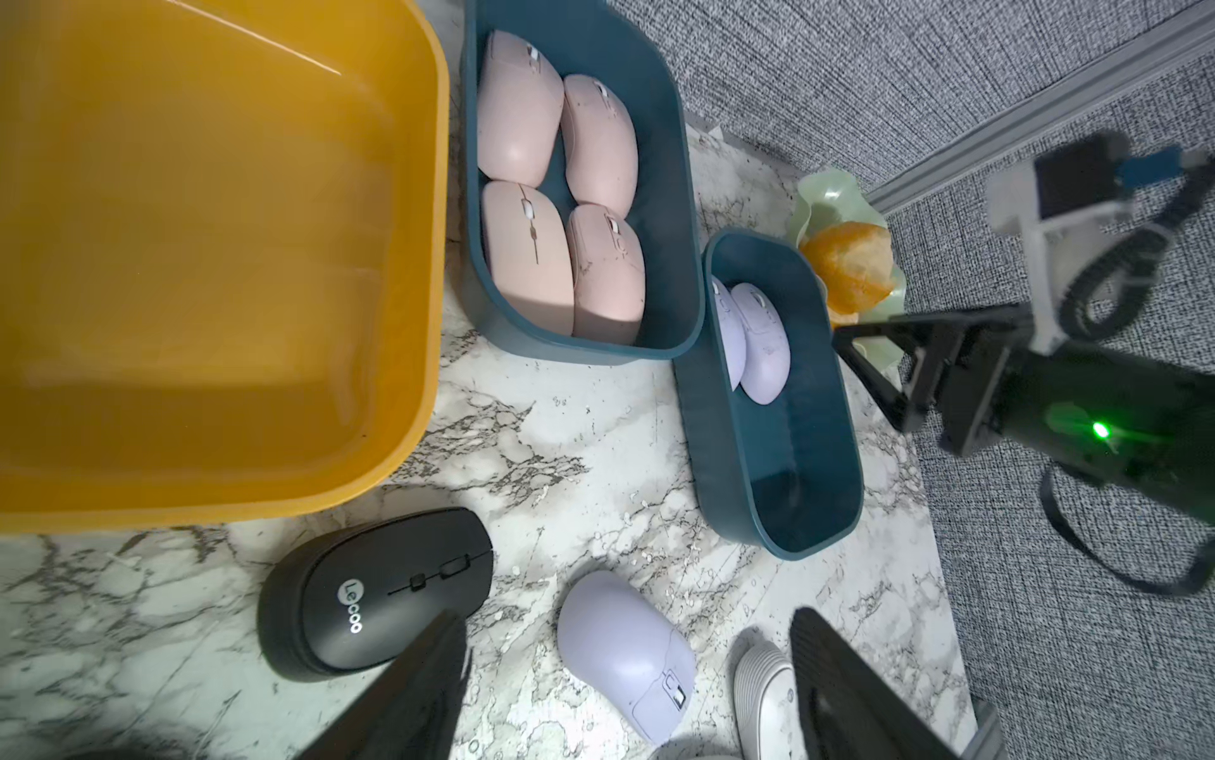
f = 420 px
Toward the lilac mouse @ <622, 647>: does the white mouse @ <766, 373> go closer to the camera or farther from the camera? closer
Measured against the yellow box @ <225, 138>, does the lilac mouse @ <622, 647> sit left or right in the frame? right
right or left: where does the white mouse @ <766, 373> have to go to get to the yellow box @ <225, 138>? left
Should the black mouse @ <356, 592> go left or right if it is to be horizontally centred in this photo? right
